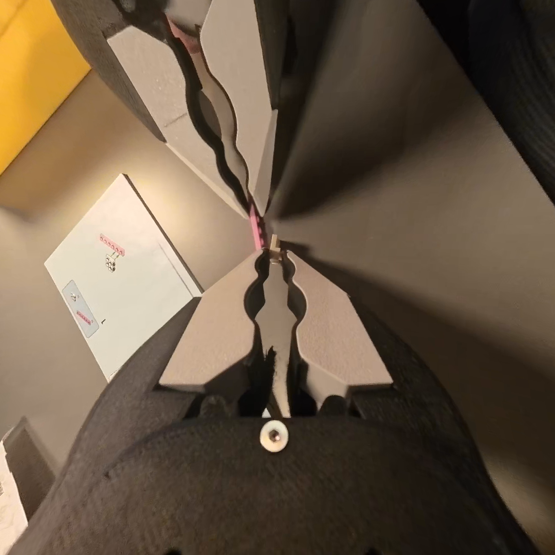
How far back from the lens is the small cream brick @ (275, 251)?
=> About 14.9 centimeters.
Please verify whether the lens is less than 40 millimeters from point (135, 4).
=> no
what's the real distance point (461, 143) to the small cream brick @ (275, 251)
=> Best guess: 12.3 centimeters.
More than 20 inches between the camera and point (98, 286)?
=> no
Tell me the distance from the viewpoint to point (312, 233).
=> About 15.7 centimeters from the camera.
